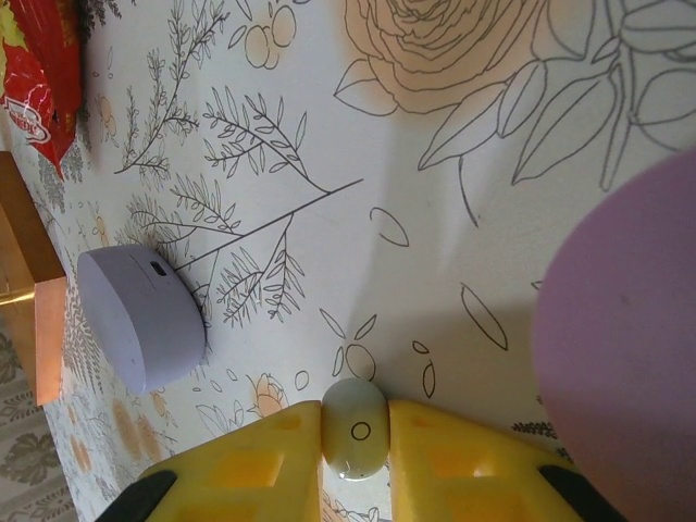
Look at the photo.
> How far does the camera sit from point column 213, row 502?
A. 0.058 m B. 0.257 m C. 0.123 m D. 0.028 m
A. 0.058 m
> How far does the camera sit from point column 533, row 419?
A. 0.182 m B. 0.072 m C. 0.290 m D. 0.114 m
B. 0.072 m
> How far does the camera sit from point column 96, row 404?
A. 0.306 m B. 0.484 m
A. 0.306 m
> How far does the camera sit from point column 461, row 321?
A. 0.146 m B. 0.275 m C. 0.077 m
C. 0.077 m
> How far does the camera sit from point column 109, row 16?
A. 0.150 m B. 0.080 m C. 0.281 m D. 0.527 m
A. 0.150 m
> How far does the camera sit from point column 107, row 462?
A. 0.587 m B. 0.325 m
B. 0.325 m
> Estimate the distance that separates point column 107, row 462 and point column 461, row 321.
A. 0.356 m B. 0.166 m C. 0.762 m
A. 0.356 m
